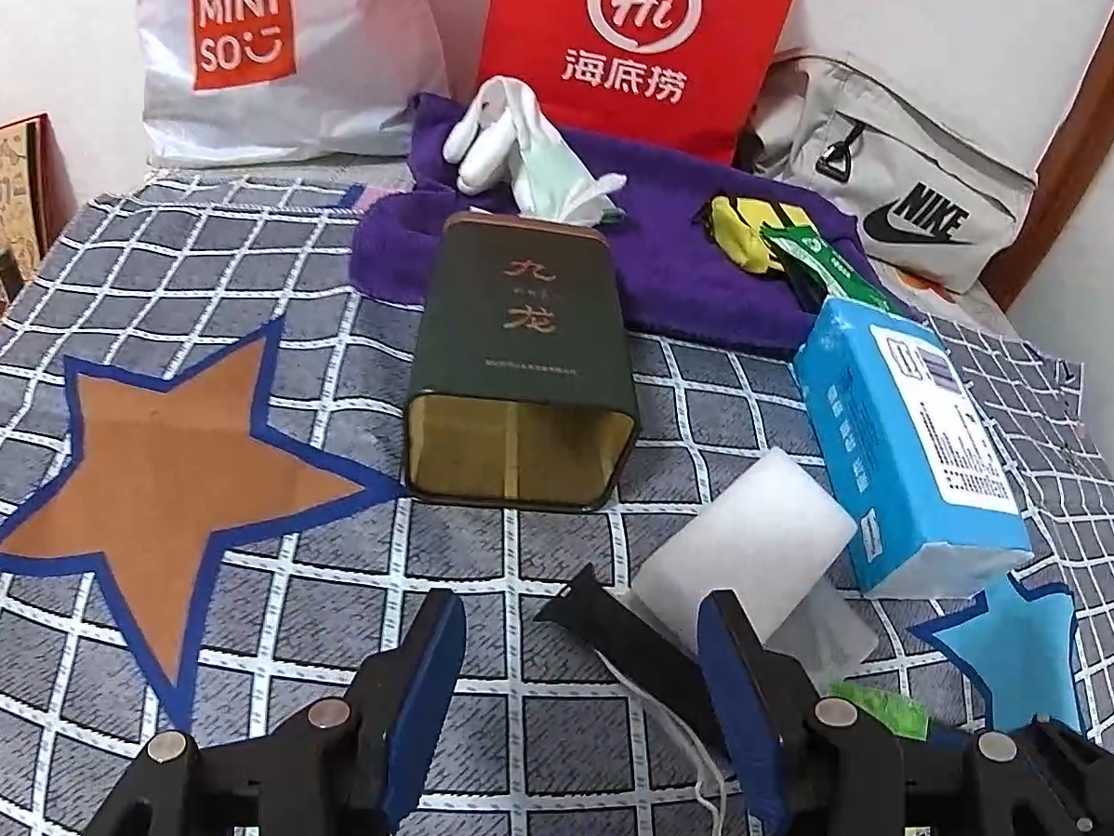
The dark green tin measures 7.6 centimeters across.
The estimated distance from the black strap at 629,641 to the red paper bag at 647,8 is 42.4 centimeters.
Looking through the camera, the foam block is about 19.3 centimeters away.
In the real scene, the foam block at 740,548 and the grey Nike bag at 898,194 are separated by 43.3 centimeters, point to point.
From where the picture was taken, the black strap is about 19.9 centimeters away.
